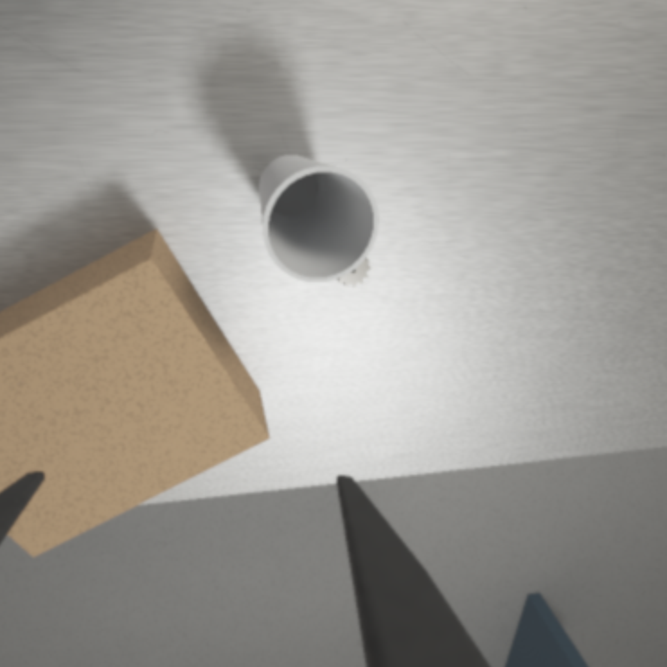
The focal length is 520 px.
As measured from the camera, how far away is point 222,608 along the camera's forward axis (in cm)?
190.5

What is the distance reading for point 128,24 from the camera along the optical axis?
328mm

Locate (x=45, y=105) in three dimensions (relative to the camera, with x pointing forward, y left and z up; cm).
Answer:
(33.7, 19.8, 15.7)

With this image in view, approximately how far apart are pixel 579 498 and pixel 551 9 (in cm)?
203.7

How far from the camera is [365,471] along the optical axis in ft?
1.845

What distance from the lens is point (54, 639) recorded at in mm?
1783

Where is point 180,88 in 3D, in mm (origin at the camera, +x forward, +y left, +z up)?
(353, 108, 173)

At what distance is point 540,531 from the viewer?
2.112 metres

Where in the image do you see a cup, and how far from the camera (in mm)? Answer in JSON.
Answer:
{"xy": [315, 218], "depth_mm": 394}

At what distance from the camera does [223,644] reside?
78.74 inches

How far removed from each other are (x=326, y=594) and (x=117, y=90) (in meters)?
2.018

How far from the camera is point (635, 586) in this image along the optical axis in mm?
2443

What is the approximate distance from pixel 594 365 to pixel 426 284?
22.2 centimetres

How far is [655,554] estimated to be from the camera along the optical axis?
2.360 m

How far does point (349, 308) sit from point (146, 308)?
0.611ft

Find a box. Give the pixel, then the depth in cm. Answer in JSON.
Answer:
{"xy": [81, 396], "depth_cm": 36.4}
